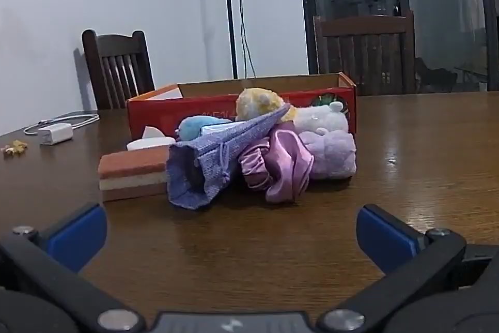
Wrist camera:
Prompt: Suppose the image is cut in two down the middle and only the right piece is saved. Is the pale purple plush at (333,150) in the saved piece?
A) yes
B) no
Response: A

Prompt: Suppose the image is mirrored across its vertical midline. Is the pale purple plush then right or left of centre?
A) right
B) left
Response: B

